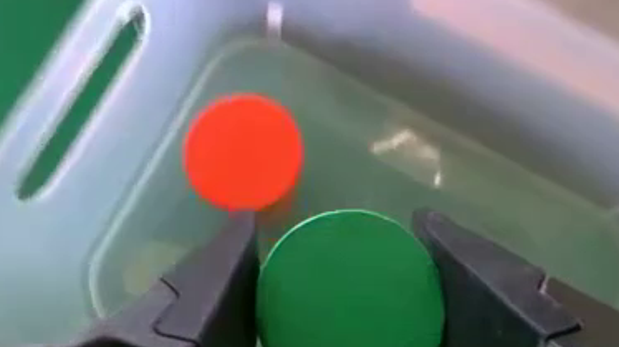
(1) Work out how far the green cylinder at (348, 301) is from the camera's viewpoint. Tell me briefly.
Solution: Depth: 8.8 cm.
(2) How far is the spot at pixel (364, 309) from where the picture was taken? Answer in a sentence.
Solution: It's roughly 8.8 cm from the lens.
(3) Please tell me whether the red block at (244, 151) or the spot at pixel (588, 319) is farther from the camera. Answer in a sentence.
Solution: The farther one is the red block at (244, 151).
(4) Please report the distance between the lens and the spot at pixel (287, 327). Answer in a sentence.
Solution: It's 8.6 cm away.
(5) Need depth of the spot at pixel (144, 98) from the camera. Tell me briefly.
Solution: 16.4 cm or so.
